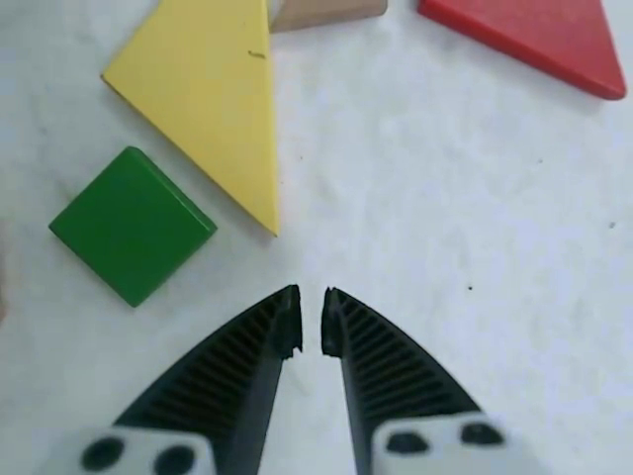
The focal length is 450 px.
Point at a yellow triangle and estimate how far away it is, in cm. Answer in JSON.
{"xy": [194, 68], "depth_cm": 12.6}
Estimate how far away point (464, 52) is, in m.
0.13
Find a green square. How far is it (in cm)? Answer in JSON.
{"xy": [133, 227], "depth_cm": 13.3}
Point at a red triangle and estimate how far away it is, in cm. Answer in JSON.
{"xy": [561, 37], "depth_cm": 12.5}
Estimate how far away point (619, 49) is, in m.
0.13
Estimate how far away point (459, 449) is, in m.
0.07
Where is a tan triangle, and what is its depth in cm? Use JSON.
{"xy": [298, 17], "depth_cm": 12.3}
